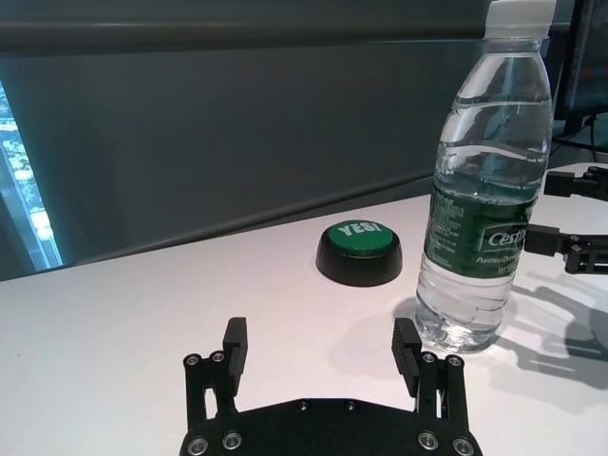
The bottle at (484,199) is how far from the camera (cm)? I'd say 21.4 centimetres.
How long would a straight line from the bottle at (484,199) to the button at (359,250) be (cm)? Roughly 13.7 centimetres.
Can you estimate how far the point at (259,370) is from the point at (19,156) (cm)? About 64.9 centimetres, straight-line.
Work out how far the button at (359,250) is from the camera's viewpoint. Measure in cm. It's 33.5 centimetres away.
Quick one: depth of the point at (234,122) (cm)? Somewhere near 72.5 centimetres.
What is the distance between the camera and the point at (259,370) (cm)? Maybe 26.1 centimetres.
What's the camera depth reading for the point at (64,376) (cm)? The depth is 25.9 centimetres.
Could you check which is nearer to the camera, the point at (19,156) or the point at (556,436)? the point at (556,436)
